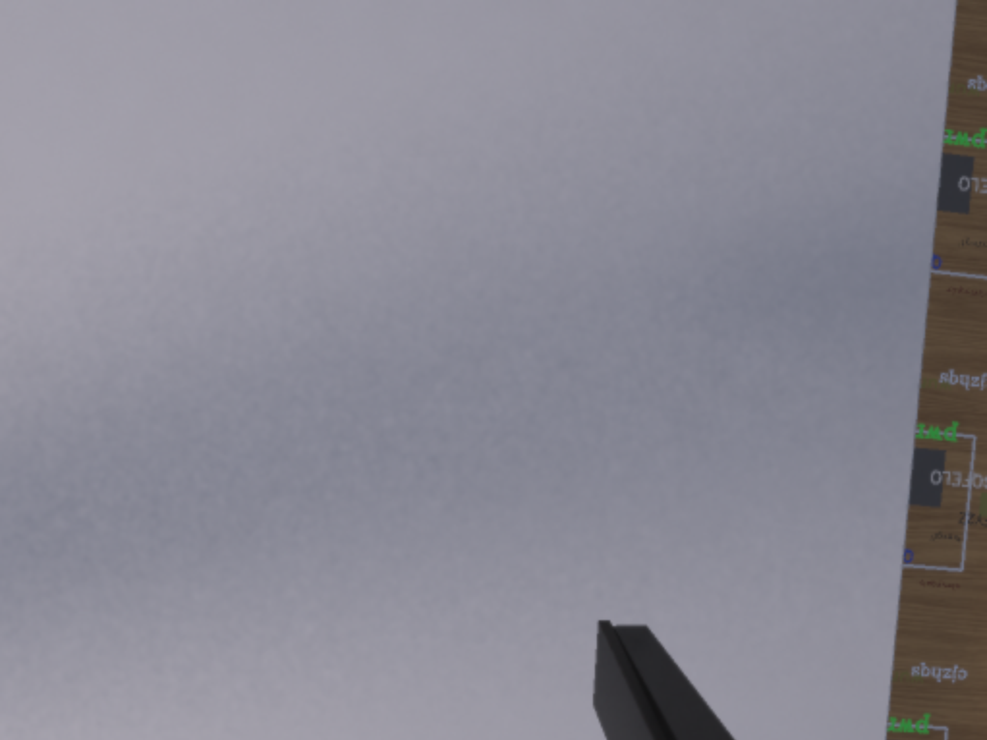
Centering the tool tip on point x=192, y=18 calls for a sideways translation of 5.5 cm to the left.
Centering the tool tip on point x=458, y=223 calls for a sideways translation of 5.8 cm to the right.
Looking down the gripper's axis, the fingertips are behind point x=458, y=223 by 35.3 cm.
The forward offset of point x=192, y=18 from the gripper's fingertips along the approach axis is 37.3 cm.
